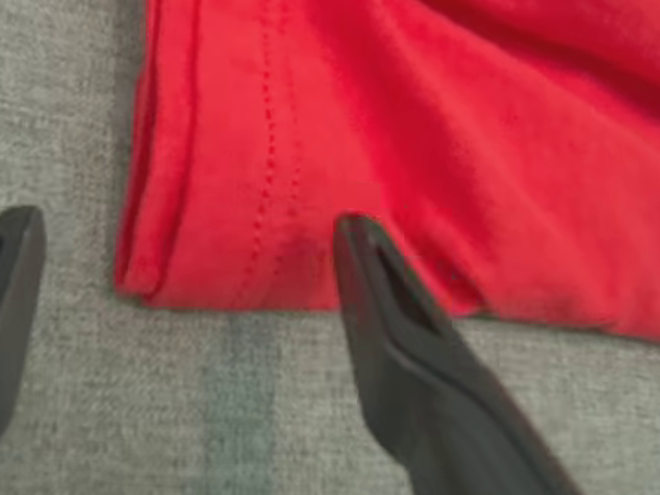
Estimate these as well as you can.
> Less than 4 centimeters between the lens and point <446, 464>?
No
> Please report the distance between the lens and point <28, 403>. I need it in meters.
0.094 meters
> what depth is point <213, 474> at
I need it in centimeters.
10.8 centimeters
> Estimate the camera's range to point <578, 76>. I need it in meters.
0.174 meters
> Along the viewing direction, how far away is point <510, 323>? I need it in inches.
6.0 inches
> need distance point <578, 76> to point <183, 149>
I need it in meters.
0.102 meters
